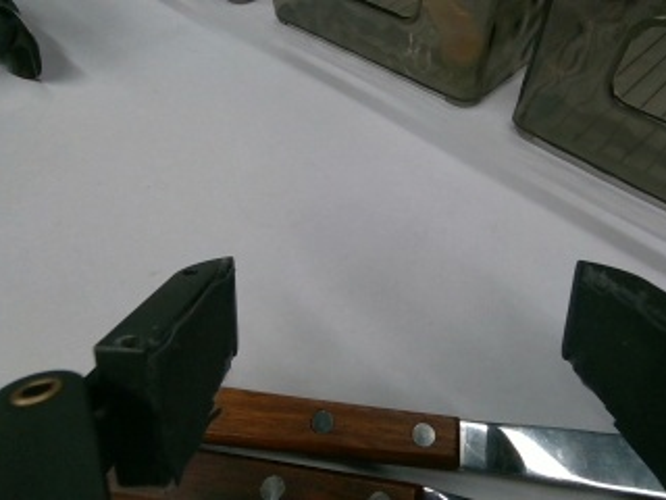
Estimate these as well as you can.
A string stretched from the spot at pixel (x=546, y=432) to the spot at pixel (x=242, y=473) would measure 8.0 cm.
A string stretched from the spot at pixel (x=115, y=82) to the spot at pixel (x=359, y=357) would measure 21.1 cm.
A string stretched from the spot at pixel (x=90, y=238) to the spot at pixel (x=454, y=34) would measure 17.5 cm.
